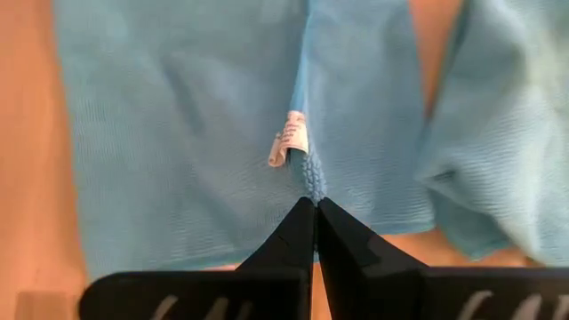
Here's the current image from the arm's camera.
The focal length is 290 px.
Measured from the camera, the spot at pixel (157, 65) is 7.1 inches away.
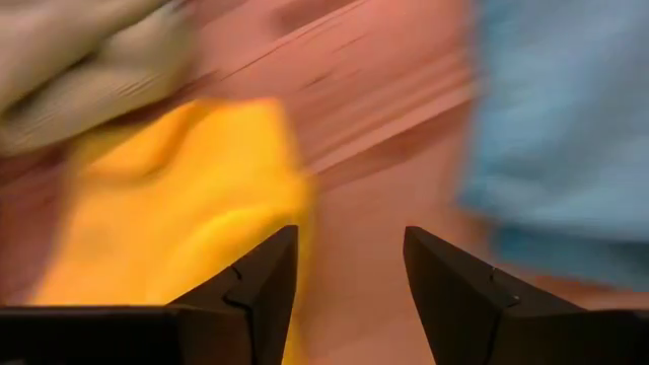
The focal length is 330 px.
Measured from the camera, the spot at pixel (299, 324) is 7.1 inches away.
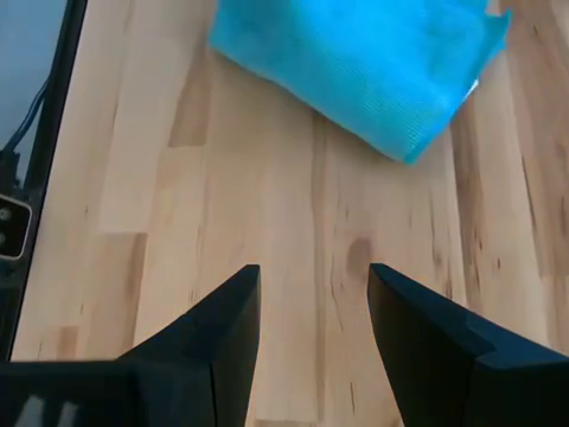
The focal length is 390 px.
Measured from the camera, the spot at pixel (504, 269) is 9.4 inches away.
